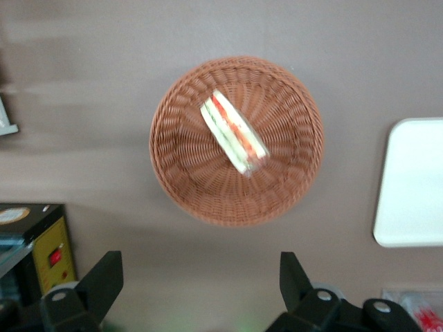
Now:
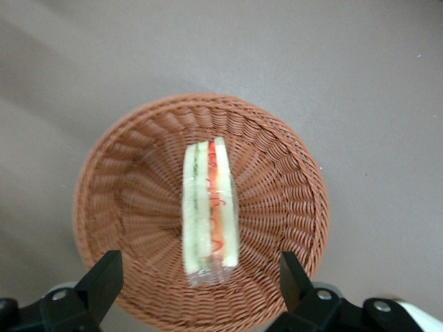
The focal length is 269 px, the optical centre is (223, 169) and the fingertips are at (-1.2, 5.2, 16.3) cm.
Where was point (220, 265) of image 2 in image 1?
[257, 158]
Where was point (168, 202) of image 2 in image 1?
[210, 150]
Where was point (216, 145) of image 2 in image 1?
[215, 96]
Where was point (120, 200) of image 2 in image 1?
[183, 166]
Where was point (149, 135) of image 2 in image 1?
[174, 117]
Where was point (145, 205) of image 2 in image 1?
[198, 161]
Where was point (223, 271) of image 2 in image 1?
[261, 160]
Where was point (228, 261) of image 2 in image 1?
[260, 153]
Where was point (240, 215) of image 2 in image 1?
[258, 130]
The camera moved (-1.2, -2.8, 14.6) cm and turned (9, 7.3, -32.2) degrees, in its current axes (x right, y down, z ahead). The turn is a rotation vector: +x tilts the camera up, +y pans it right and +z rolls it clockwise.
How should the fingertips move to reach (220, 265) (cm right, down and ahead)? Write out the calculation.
In image 1: (257, 158)
Lens distortion: small
Without the rotation = (257, 158) rotated by (-9, -7.3, 32.2) degrees = (213, 209)
Parallax in y = 209 - 265 = -56 px
Pixels from centre = 209 - 169 = 40 px
Depth = (focal length * move down - pixels from centre * move ahead) / parallax = (269 * (-2.8) - 40 * 14.6) / (-56) = (-753.2 - 584) / (-56) = -1337.2 / (-56) = 23.9 cm
Right of the camera = (x - centre x) * depth / focal length = (220 - 223) * 23.9 / 269 = -0.3 cm
Down from the camera = (y - centre y) * depth / focal length = (265 - 169) * 23.9 / 269 = 8.5 cm
From the fingertips = (right, down, depth) - fingertips = (-0.3, 8.5, 23.9) - (-1.2, 5.2, 16.3) = (0.9, 3.3, 7.6) cm
Between the fingers? no
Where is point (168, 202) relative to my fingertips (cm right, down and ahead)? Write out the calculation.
In image 1: (210, 150)
Lens distortion: small
Without the rotation = (210, 150) rotated by (-9, -7.3, 32.2) degrees = (178, 177)
Parallax in y = 177 - 202 = -25 px
Pixels from centre = 177 - 169 = 8 px
Depth = (focal length * move down - pixels from centre * move ahead) / parallax = (269 * (-2.8) - 8 * 14.6) / (-25) = (-753.2 - 116.8) / (-25) = -870 / (-25) = 34.8 cm
Right of the camera = (x - centre x) * depth / focal length = (168 - 223) * 34.8 / 269 = -7.1 cm
Down from the camera = (y - centre y) * depth / focal length = (202 - 169) * 34.8 / 269 = 4.3 cm
From the fingertips = (right, down, depth) - fingertips = (-7.1, 4.3, 34.8) - (-1.2, 5.2, 16.3) = (-5.9, -0.9, 18.5) cm
Between the fingers? no
